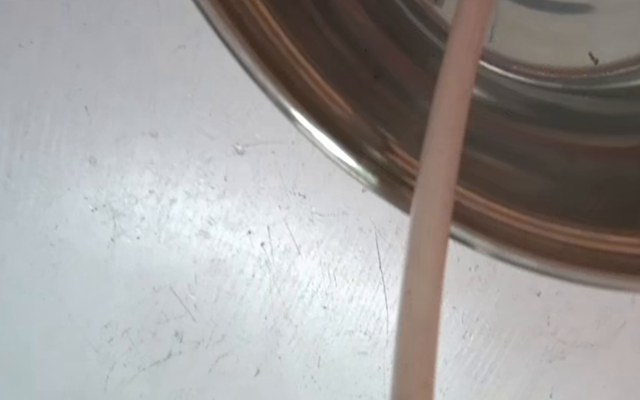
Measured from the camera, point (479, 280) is 24.6 centimetres away.
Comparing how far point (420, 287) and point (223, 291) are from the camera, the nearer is point (420, 287).
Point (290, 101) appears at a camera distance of 11.9 centimetres.
